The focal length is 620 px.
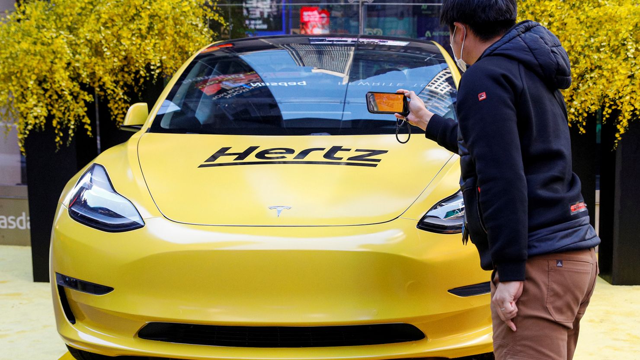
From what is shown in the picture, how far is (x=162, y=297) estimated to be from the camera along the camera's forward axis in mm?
2078

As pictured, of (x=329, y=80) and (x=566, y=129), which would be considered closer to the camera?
(x=566, y=129)

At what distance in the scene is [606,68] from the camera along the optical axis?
12.4 feet

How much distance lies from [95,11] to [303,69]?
171 cm

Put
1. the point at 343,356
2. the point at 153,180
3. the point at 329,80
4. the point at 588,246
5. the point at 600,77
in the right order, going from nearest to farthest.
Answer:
the point at 588,246, the point at 343,356, the point at 153,180, the point at 329,80, the point at 600,77

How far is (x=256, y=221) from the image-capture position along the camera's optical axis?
2.15 m

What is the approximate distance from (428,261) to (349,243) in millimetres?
275

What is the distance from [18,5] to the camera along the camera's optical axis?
14.1ft

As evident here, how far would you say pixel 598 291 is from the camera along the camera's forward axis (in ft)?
13.9

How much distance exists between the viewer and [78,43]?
4.06m

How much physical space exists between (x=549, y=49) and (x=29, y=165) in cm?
395

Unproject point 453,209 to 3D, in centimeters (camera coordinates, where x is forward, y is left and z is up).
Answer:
(222, -48, -11)

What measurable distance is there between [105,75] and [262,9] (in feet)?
8.16

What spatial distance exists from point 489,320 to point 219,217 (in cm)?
103

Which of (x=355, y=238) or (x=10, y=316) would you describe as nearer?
(x=355, y=238)

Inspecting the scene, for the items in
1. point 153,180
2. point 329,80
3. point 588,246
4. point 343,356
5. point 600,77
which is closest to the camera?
point 588,246

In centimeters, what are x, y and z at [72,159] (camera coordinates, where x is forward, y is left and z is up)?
(441, 177, 15)

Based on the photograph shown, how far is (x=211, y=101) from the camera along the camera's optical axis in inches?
128

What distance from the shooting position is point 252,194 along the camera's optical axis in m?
2.29

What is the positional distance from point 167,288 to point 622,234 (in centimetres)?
340

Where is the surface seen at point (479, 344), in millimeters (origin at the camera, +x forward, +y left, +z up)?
(2154, -557, -575)

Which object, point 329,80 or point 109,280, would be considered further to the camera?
point 329,80

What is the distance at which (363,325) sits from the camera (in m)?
2.06
